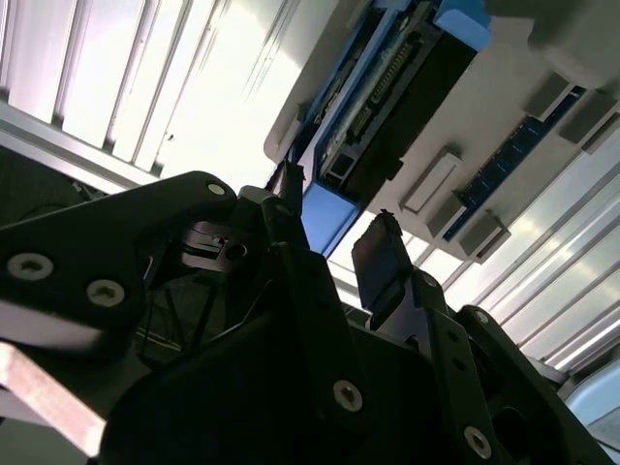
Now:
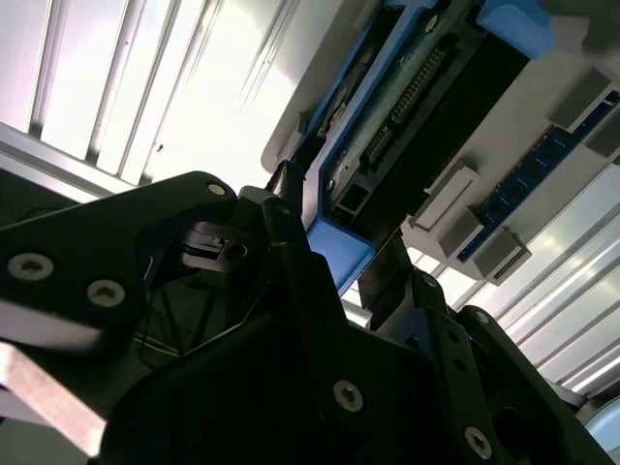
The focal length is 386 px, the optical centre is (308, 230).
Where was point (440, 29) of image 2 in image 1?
[409, 28]
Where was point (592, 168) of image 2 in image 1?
[565, 155]
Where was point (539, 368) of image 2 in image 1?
[523, 346]
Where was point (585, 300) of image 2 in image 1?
[564, 280]
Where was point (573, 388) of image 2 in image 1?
[556, 366]
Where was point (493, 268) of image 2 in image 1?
[476, 248]
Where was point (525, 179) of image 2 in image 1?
[503, 164]
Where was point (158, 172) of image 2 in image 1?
[169, 160]
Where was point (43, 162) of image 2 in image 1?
[64, 150]
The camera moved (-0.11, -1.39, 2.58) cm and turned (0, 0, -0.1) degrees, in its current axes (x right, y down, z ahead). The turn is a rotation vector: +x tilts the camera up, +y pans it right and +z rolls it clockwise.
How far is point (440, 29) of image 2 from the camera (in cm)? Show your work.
Match in image 1: (409, 28)
Lens distortion: small
With the camera's turn undone = (409, 28) rotated by (0, 0, 0.1) degrees = (409, 28)
Parallax in x = 409 - 440 = -31 px
Pixels from centre = 409 - 308 = 101 px
Depth = (focal length * move right - pixels from centre * move ahead) / parallax = (386 * (-0.11) - 101 * 2.58) / (-31) = (-42.46 - 260.58) / (-31) = -303.04 / (-31) = 9.8 cm
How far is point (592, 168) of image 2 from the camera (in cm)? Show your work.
Match in image 1: (565, 155)
Lens distortion: small
With the camera's turn undone = (565, 155) rotated by (0, 0, 0.1) degrees = (565, 155)
Parallax in x = 565 - 592 = -27 px
Pixels from centre = 565 - 308 = 257 px
Depth = (focal length * move right - pixels from centre * move ahead) / parallax = (386 * (-0.11) - 257 * 2.58) / (-27) = (-42.46 - 663.06) / (-27) = -705.52 / (-27) = 26.1 cm
